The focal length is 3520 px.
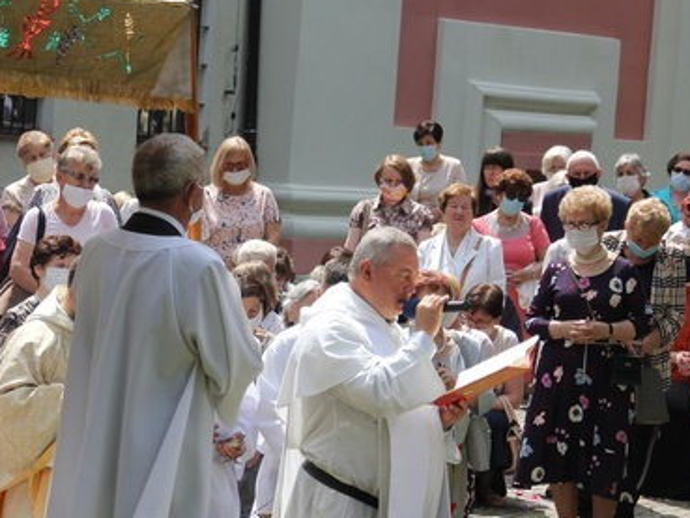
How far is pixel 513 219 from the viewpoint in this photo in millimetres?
23256

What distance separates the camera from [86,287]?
11.4 m

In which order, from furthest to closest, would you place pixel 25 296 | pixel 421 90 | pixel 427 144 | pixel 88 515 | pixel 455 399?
pixel 421 90 → pixel 427 144 → pixel 25 296 → pixel 455 399 → pixel 88 515

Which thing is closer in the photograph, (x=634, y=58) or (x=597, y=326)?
(x=597, y=326)

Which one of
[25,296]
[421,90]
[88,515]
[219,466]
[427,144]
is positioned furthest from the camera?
[421,90]

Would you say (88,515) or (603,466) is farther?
(603,466)

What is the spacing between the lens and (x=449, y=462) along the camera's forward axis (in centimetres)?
1706

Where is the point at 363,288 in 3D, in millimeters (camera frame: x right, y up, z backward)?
(71, -114, -13433)

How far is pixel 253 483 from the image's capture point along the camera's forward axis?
18.6 m

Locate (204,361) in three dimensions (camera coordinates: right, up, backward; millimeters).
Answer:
(-444, -326, -11135)

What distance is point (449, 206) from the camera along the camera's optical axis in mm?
21690

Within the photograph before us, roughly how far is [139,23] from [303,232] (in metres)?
19.5

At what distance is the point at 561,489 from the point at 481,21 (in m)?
16.6

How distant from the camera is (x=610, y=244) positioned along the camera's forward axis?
68.9 feet

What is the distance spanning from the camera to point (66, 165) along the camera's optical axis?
66.9 feet

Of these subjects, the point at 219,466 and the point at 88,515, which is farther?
the point at 219,466

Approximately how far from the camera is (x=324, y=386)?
42.9 feet

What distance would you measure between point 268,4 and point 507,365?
64.3 feet

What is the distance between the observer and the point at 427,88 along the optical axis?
3443cm

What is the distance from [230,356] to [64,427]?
2.19 feet

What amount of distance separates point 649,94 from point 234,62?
7.63 metres

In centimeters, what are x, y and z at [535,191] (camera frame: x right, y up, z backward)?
(145, 51, -2682)

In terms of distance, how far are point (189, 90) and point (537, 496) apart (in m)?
10.2
